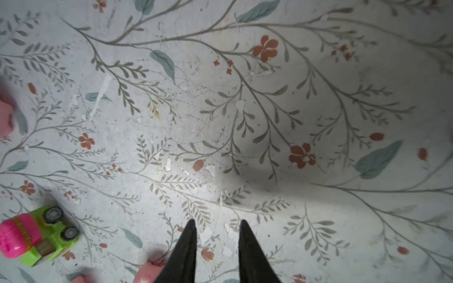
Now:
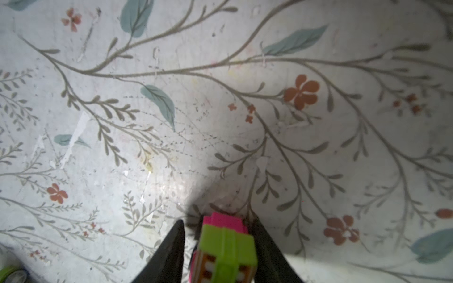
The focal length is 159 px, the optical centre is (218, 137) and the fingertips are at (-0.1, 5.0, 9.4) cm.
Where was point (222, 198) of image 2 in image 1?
[212, 135]
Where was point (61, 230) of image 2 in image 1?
[89, 172]
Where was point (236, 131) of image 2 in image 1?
[219, 81]
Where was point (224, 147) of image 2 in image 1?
[211, 94]
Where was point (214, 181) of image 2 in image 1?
[205, 122]
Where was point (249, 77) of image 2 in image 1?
[227, 40]
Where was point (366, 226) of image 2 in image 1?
[320, 151]
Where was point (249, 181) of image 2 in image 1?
[231, 120]
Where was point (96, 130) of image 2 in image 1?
[117, 87]
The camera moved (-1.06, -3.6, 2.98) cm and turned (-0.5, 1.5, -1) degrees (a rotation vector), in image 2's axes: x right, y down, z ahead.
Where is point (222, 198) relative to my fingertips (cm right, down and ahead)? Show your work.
Match in image 1: (212, 135)
Lens distortion: small
Corrected for the turn = (212, 135) rotated by (0.5, -1.5, 1) degrees = (208, 133)
Disparity in y = 133 - 198 = -65 px
Pixels from centre = 133 - 137 = -4 px
Depth = (focal length * move down - pixels from centre * move ahead) / disparity = (159 * (-3.6) - (-4) * 2.98) / (-65) = (-572.4 - (-11.92)) / (-65) = -560.48 / (-65) = 8.6 cm
Right of the camera ~ 0.3 cm
Down from the camera ~ 3.1 cm
Offset = (right, down, depth) - fingertips = (0.3, 3.1, 8.6) - (-0.1, 5.0, 9.4) = (0.4, -1.9, -0.8) cm
Would closing now pinch that exact spot? no
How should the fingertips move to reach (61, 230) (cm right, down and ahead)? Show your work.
Match in image 1: (89, 172)
Lens distortion: small
Corrected for the turn = (89, 172) rotated by (0.5, -1.5, 1) degrees = (82, 169)
Disparity in y = 169 - 230 = -61 px
Pixels from centre = 169 - 137 = 32 px
Depth = (focal length * move down - pixels from centre * move ahead) / disparity = (159 * (-3.6) - 32 * 2.98) / (-61) = (-572.4 - 95.36) / (-61) = -667.76 / (-61) = 10.9 cm
Right of the camera ~ -10.7 cm
Down from the camera ~ 6.0 cm
Offset = (right, down, depth) - fingertips = (-10.7, 6.0, 10.9) - (-0.1, 5.0, 9.4) = (-10.6, 1.0, 1.5) cm
Would closing now pinch that exact spot? no
